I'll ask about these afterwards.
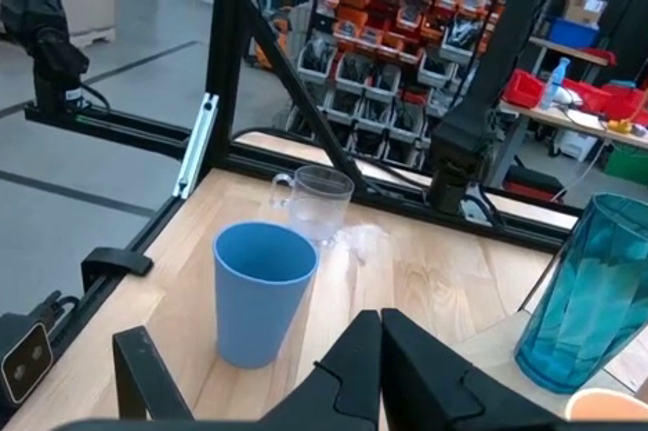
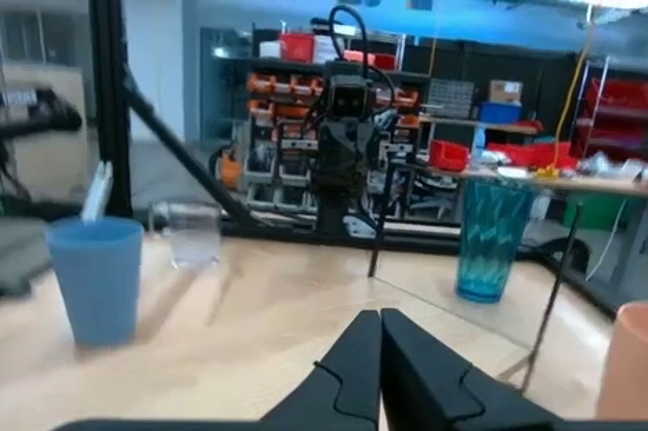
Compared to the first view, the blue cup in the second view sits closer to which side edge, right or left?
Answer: left
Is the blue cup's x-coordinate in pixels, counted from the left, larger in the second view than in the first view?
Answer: no
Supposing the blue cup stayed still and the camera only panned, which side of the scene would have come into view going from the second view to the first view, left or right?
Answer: left
